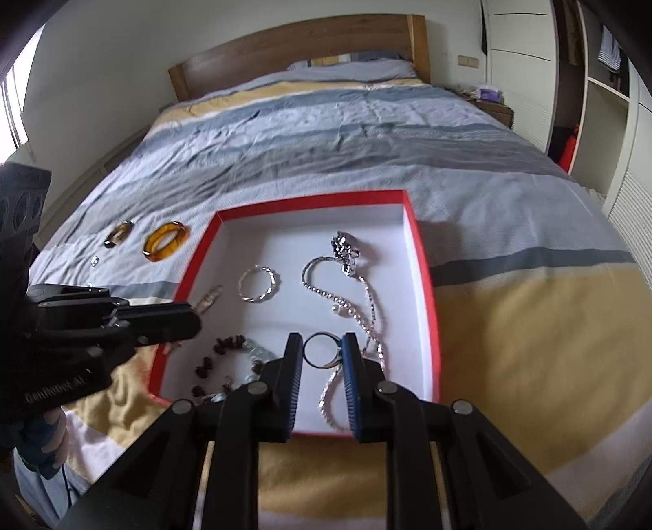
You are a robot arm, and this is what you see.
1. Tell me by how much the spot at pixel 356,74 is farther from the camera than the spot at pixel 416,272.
0.856 m.
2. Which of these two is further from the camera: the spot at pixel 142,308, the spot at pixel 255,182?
The spot at pixel 255,182.
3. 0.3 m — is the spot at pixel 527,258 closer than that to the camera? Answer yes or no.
Yes.
